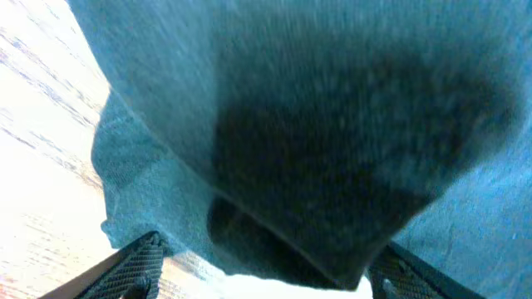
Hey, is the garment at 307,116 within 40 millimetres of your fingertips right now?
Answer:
no
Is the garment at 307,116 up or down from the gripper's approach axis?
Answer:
up
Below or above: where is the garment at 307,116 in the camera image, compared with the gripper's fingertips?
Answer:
above
